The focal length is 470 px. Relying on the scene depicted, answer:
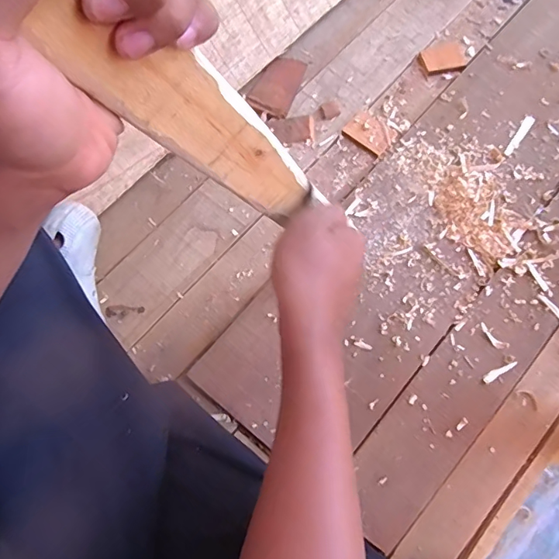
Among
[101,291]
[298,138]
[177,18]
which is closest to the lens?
[177,18]

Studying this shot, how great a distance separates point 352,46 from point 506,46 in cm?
22.3

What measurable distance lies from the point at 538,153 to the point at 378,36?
0.280 meters

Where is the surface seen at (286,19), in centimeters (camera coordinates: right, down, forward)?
(1.0, -36.0, 65.3)

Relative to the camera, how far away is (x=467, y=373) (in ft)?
1.762

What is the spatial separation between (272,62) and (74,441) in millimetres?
534

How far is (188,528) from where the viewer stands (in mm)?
408

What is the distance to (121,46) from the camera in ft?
0.609

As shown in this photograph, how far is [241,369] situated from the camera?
0.526 meters

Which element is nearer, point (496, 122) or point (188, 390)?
point (188, 390)

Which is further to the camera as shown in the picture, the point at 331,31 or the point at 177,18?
the point at 331,31

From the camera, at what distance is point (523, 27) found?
691mm

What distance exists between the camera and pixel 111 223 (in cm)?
59.3

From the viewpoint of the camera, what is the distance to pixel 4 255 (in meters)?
0.241

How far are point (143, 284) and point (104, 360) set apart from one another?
0.592 ft

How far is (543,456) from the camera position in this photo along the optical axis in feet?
1.708

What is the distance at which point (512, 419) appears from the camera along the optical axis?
1.714 feet

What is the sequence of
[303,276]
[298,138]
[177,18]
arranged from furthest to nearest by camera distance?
[298,138]
[303,276]
[177,18]

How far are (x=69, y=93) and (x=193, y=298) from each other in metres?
0.401

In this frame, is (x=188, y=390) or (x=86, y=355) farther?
(x=188, y=390)

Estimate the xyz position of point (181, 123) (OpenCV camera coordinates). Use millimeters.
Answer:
(-50, -79, 240)

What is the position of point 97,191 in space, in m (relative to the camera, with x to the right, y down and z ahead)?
(-0.219, -0.106, 0.568)

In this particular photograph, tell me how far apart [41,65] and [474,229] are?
53.2 centimetres
